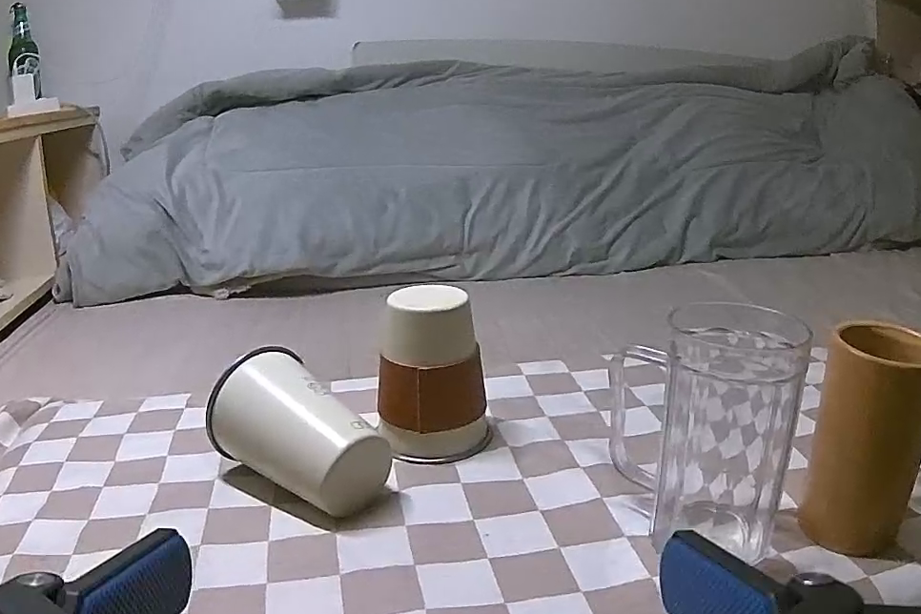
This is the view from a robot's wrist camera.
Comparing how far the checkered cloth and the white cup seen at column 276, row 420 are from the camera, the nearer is the checkered cloth.
